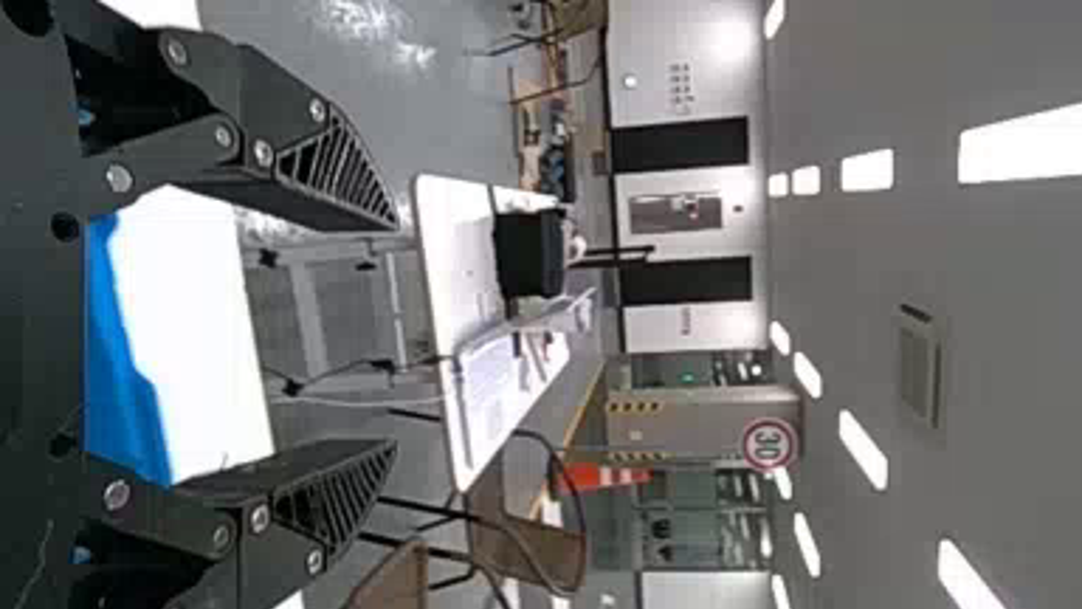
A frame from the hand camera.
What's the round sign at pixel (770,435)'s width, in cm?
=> 45.3 centimeters
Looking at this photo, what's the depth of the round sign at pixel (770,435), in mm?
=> 5165 millimeters
